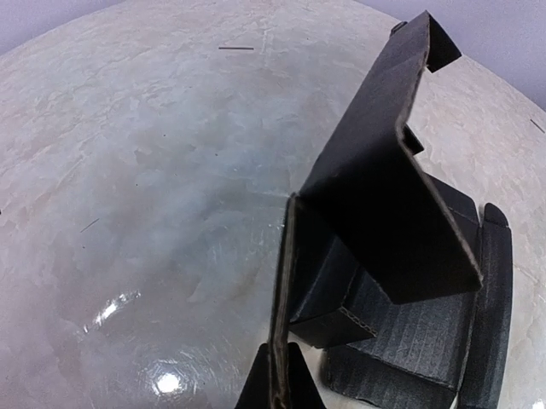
- Please give distance of the surface at 332,130 from the surface at 38,162. Answer in cm. Digits only.
= 21.1
- When you look at this photo, can you tell me which of the two, the surface at 433,163 or the surface at 181,21, is positioned farther away from the camera that took it?
= surface at 181,21
- So how far away from us is the surface at 332,130 in this picture? Answer in cm. Digits only.
= 21.2
- Next, the distance between the surface at 50,74 and the surface at 499,336. Answer in cm. Digits only.
= 41.4
- What depth would a depth sensor at the camera report for the surface at 50,74? Answer in cm. Digits only.
= 22.5
- Which is at a greater distance from the camera, the surface at 496,187 or the surface at 499,336?
= surface at 496,187
- Is the surface at 38,162 less than 11 centimetres away from where the picture was taken?
= no
